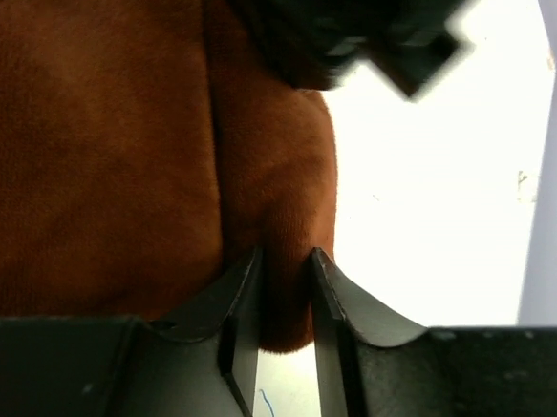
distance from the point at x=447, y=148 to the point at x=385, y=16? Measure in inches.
12 inches
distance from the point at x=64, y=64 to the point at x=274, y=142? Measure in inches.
3 inches
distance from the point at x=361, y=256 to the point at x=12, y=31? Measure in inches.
8 inches
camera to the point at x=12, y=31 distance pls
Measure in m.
0.10 metres
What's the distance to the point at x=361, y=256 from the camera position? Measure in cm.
25 centimetres
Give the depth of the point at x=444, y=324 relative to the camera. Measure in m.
0.34 metres
